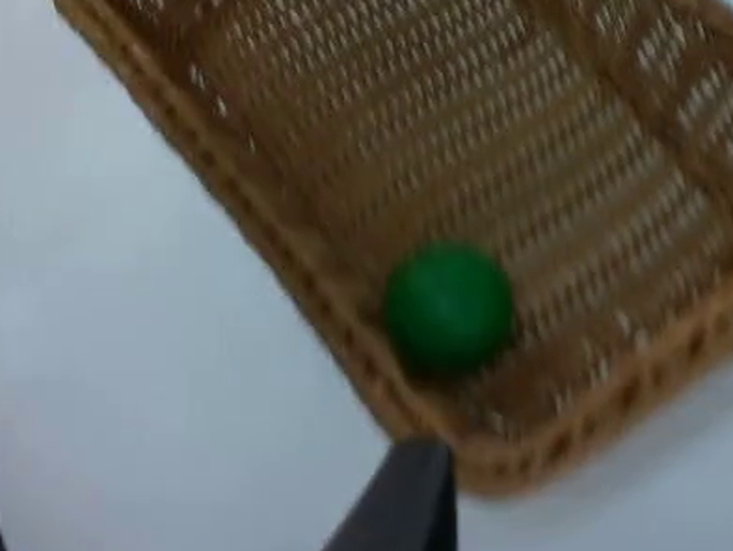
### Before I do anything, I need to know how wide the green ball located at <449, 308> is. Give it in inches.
2.1 inches

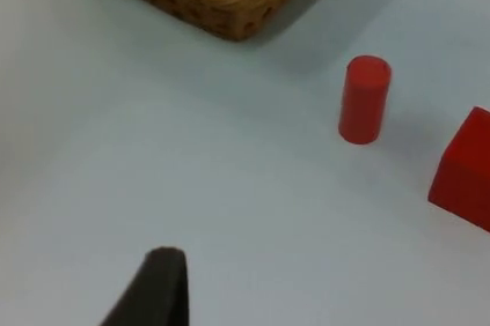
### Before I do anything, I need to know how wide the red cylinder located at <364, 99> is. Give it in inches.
1.1 inches

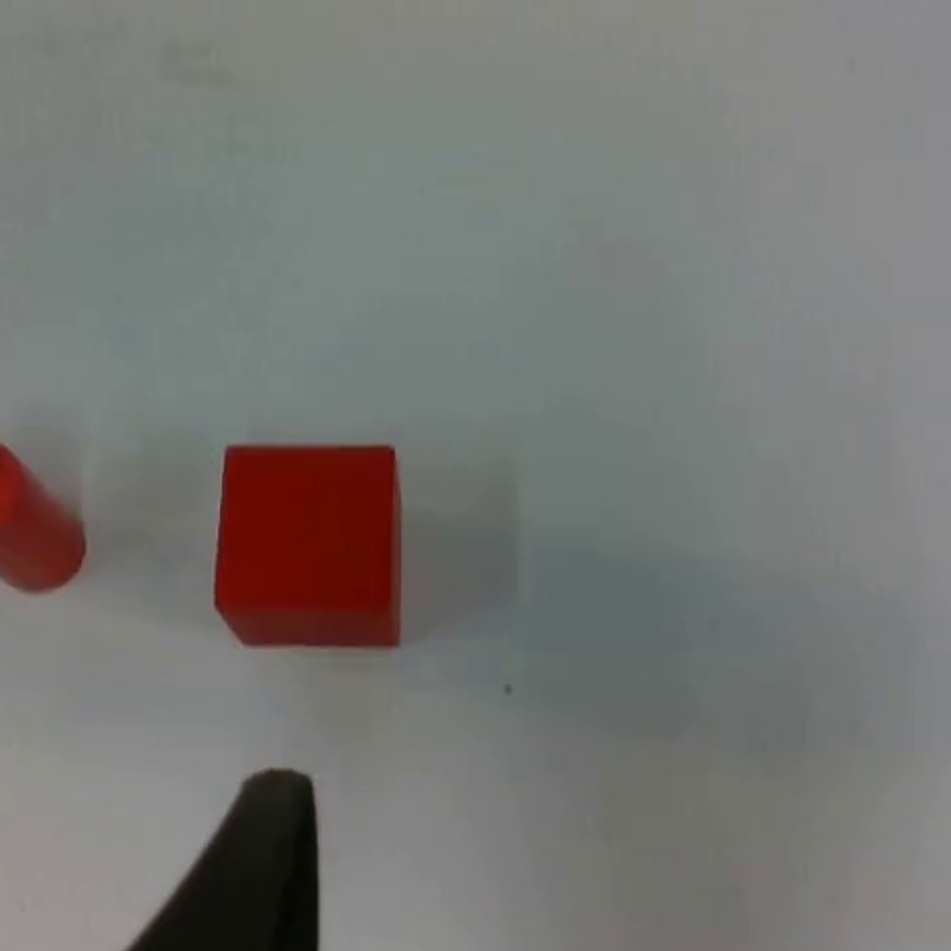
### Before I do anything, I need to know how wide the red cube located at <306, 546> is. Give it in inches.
1.9 inches

